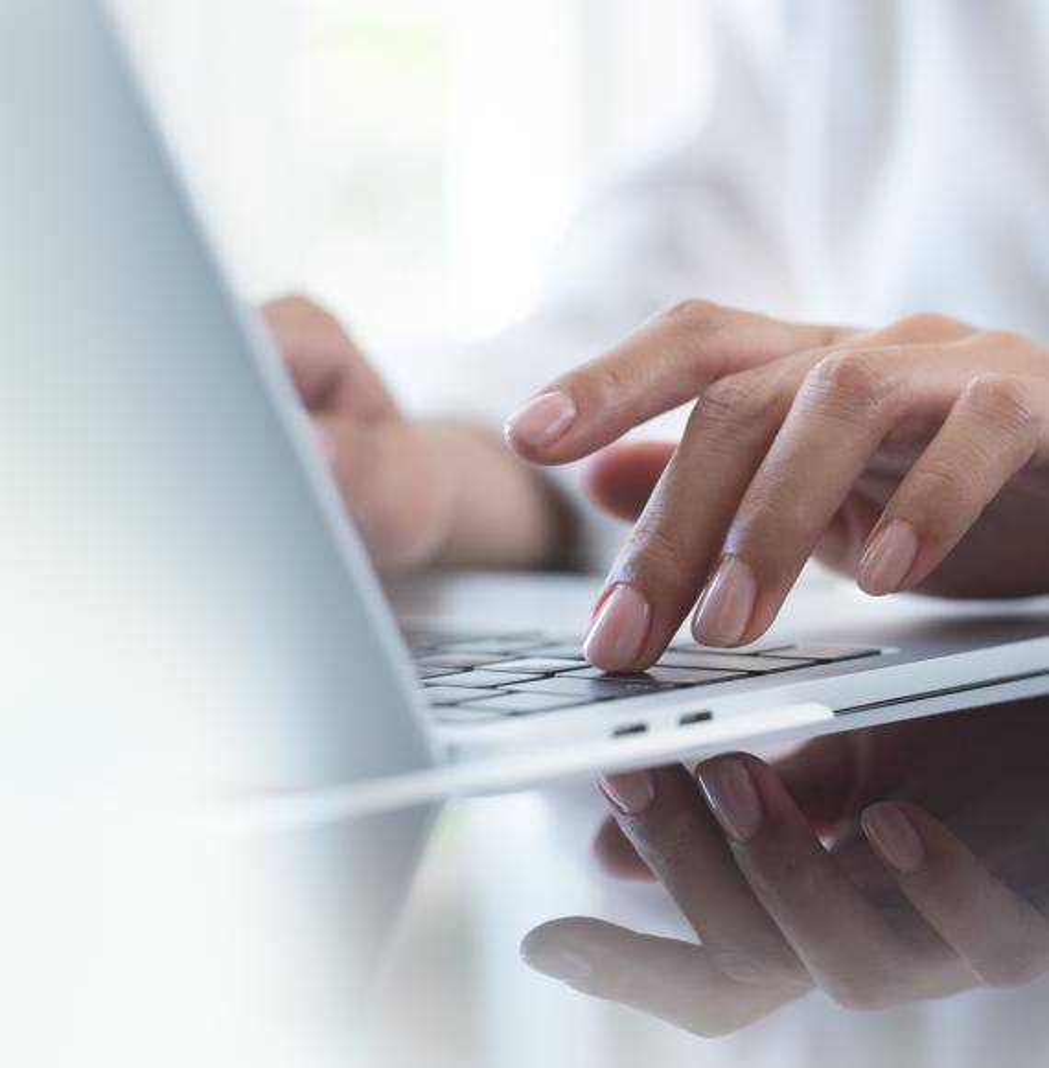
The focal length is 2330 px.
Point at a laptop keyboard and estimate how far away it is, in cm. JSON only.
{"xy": [571, 676], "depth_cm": 49.9}
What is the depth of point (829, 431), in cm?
52.6
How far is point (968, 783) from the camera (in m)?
0.424
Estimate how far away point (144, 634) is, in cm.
40.0
